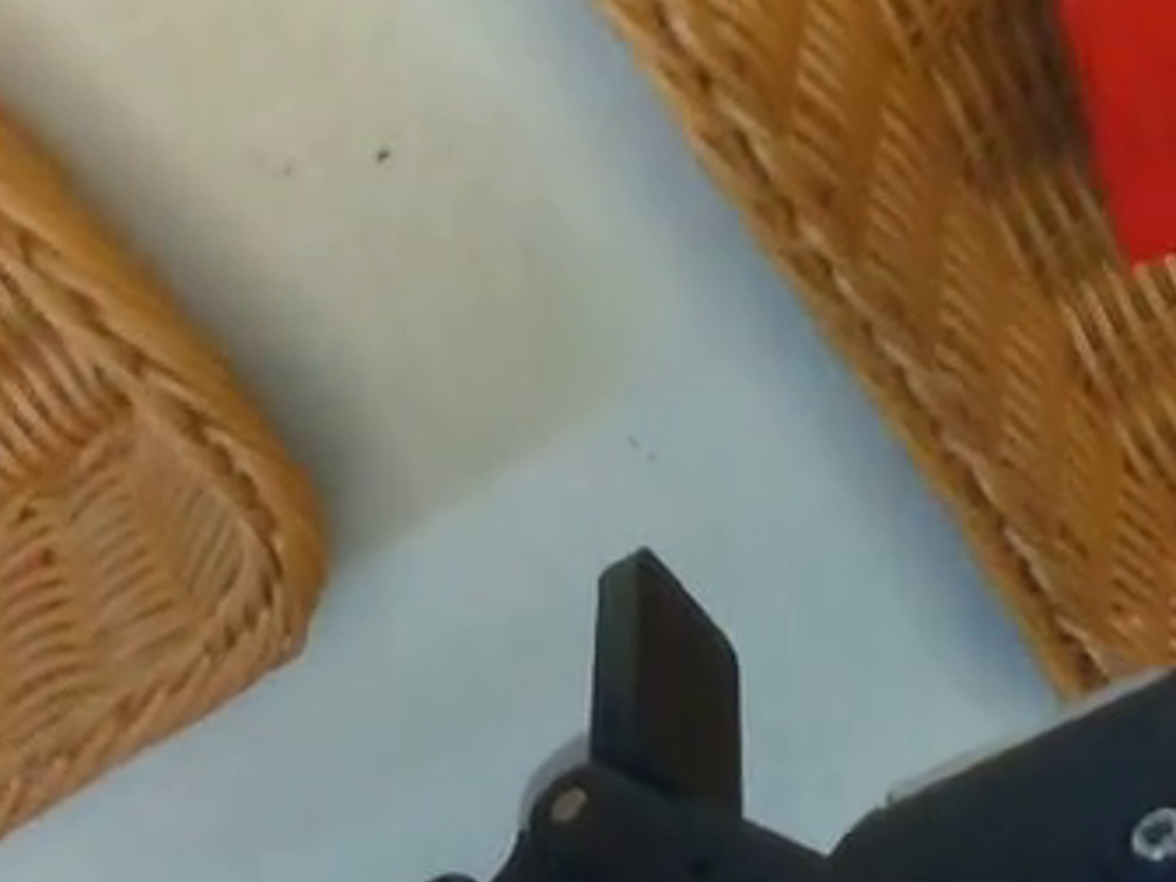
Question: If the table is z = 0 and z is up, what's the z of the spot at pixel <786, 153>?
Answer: Its height is 63 mm.

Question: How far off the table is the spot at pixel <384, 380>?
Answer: Its height is 0 mm.

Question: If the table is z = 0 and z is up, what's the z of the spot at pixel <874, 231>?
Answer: It's 51 mm up.

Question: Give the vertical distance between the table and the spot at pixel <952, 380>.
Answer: It's 56 mm up.

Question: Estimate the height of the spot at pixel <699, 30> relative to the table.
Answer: It's 66 mm up.

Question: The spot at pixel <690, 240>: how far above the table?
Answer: It's 0 mm up.

